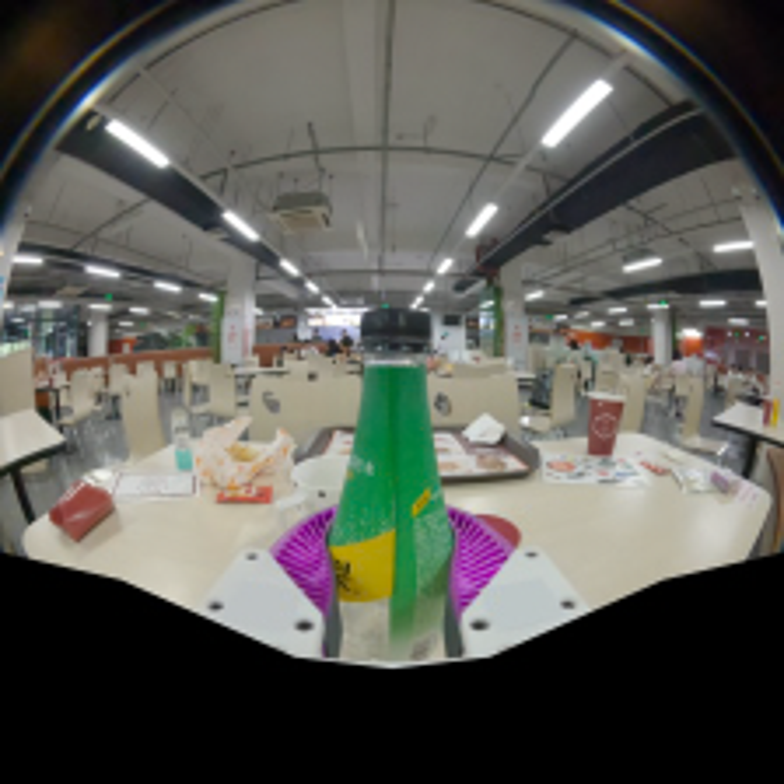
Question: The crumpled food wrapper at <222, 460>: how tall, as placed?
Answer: 7.0 centimeters

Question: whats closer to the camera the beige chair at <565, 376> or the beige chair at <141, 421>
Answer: The beige chair at <141, 421>

